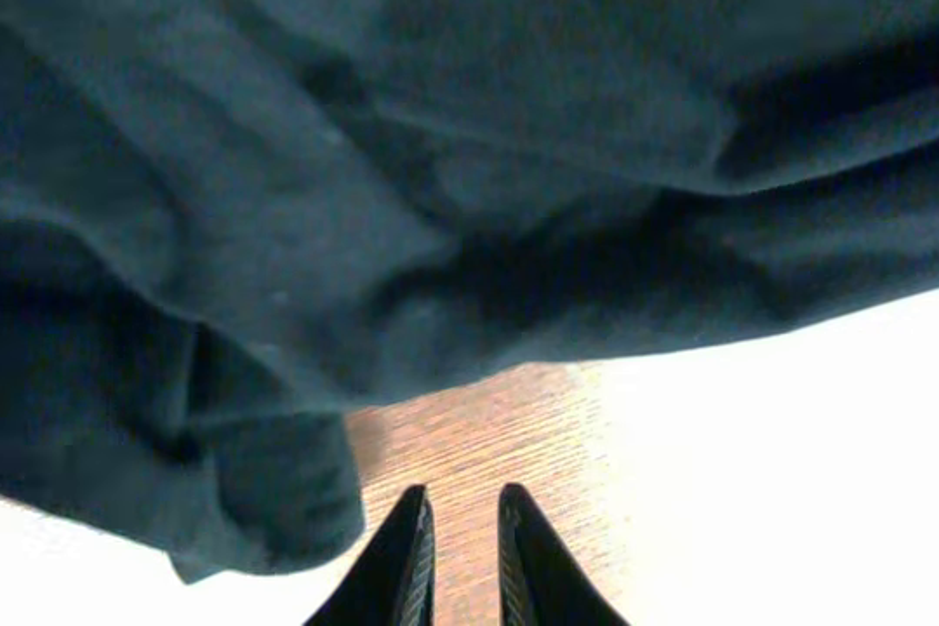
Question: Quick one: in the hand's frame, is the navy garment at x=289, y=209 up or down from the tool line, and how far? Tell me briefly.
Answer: It's 4.1 centimetres up.

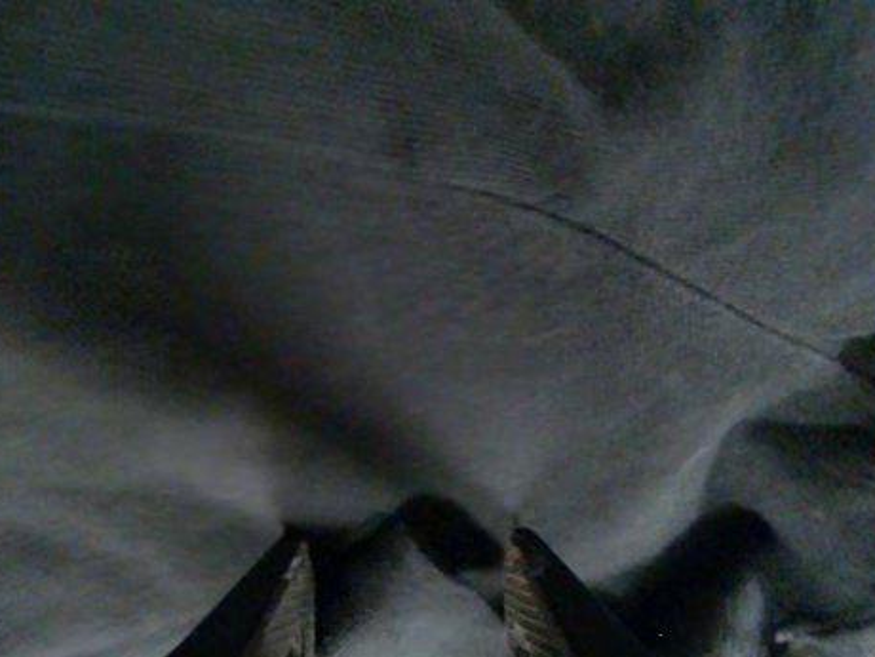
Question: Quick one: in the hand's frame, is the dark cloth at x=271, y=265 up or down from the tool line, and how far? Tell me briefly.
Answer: It's 5.1 centimetres up.

